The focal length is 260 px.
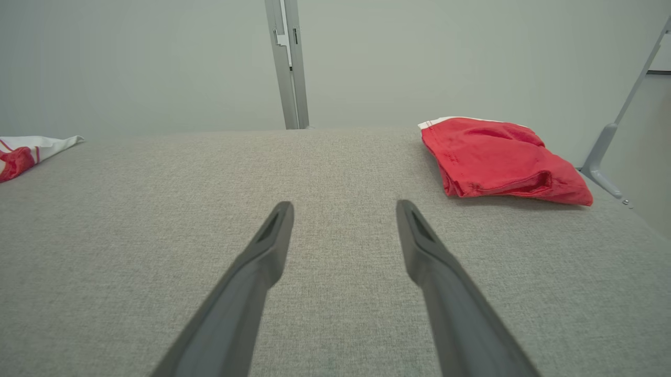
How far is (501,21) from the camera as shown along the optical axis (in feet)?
2.09

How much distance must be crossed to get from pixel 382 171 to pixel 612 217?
247 millimetres

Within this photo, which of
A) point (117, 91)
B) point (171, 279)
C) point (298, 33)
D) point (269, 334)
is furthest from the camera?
point (117, 91)

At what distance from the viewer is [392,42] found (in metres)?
0.67

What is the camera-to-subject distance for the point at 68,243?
0.775 feet

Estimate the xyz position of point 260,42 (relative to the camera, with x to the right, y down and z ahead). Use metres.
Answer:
(-0.191, -0.378, 0.664)

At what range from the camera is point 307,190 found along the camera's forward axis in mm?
288

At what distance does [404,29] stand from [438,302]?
747 millimetres

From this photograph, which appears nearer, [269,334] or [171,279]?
[269,334]

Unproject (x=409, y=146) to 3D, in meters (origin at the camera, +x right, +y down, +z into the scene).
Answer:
(0.110, -0.059, 0.378)

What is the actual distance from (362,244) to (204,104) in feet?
2.39

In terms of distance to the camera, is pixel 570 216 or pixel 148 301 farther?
pixel 570 216

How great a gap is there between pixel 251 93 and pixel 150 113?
324mm

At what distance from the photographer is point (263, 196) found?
0.28 m

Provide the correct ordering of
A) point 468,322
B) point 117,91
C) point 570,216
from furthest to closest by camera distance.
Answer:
point 117,91, point 570,216, point 468,322

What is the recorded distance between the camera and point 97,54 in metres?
0.67

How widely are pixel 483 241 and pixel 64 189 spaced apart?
1.590 feet

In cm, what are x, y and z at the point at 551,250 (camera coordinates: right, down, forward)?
(19.0, 5.5, 22.0)

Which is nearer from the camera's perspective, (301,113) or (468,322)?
(468,322)

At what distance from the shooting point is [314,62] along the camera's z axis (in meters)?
0.70

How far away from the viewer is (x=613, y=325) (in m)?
0.17

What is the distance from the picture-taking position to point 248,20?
0.63 meters

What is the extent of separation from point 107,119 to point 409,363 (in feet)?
3.36
